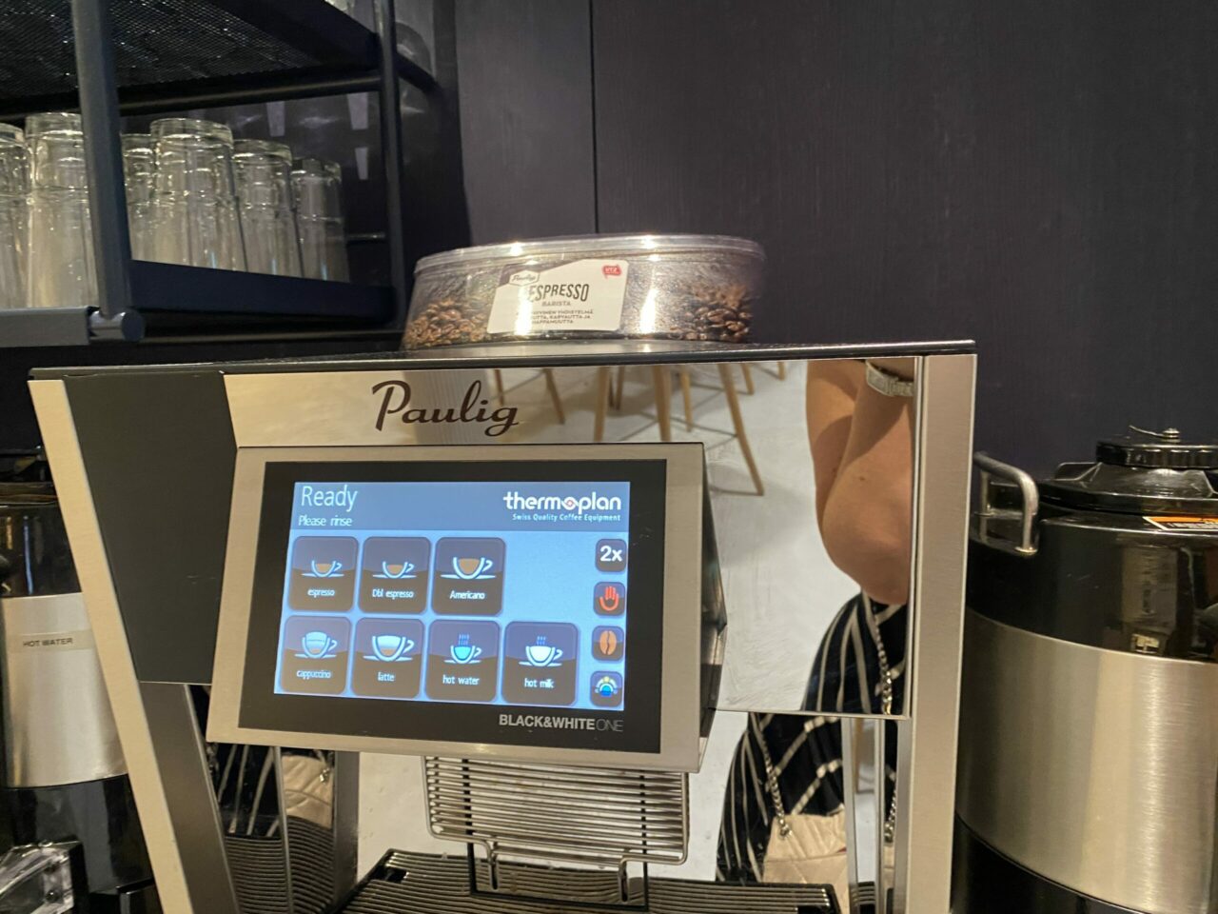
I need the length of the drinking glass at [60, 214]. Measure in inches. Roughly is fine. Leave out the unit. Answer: 5
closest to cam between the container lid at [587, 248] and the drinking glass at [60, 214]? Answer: container lid
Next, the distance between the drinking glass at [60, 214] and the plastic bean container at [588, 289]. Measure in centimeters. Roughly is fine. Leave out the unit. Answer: 39
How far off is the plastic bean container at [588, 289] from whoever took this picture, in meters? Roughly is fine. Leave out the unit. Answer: 0.70
